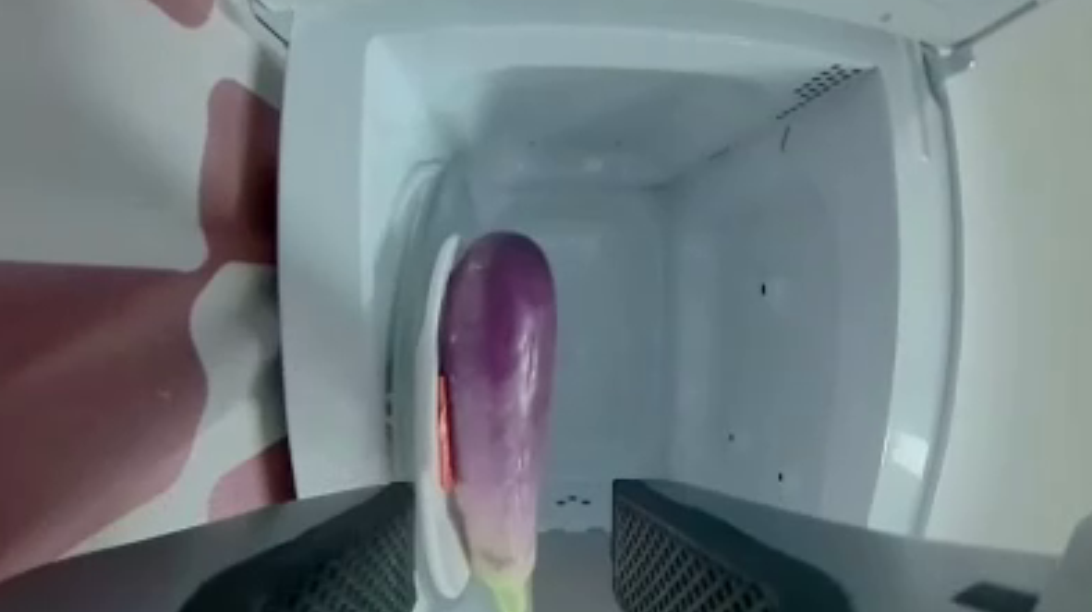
Edge to edge, how wide is the eggplant? -> 1.5 inches
What's the distance from my viewpoint to the eggplant? -> 5.8 inches
